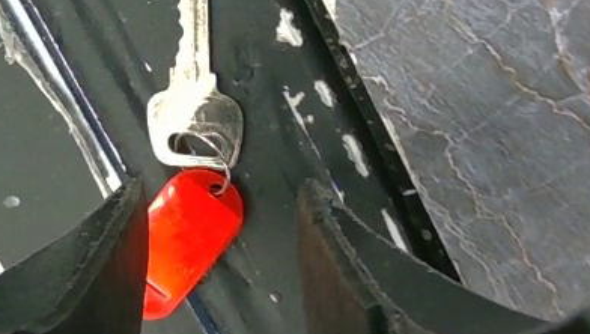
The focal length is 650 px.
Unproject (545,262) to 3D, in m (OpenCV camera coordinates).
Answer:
(0.056, 0.021, 0.156)

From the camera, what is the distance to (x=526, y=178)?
15.0 cm

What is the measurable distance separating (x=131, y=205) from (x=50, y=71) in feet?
0.19

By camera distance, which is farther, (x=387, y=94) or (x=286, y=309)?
(x=286, y=309)

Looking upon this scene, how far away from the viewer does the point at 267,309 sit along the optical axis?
176 millimetres

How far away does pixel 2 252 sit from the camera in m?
0.19

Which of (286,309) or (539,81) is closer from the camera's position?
(539,81)

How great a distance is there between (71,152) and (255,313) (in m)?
0.07

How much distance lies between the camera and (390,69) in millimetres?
146

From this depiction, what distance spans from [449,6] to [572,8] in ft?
0.08

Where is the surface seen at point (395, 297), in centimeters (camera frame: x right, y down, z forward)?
(1.2, 1.6, 8.6)

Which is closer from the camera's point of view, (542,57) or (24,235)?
(542,57)

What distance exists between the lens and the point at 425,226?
16.0 centimetres

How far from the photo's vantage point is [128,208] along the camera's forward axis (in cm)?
12.0

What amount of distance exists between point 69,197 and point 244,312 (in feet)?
0.19

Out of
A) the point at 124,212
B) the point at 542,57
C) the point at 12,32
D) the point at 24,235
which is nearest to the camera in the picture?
the point at 124,212

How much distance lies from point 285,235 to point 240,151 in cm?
2.5

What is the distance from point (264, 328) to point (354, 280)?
0.306 ft

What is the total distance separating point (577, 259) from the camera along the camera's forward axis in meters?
0.15

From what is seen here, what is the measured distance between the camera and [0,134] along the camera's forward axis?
6.76 inches

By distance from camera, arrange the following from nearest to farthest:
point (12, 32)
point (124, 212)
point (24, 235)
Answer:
point (124, 212), point (12, 32), point (24, 235)

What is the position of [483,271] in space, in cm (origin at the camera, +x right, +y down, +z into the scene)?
(4.4, 2.4, 16.0)

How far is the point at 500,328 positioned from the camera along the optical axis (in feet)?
0.24
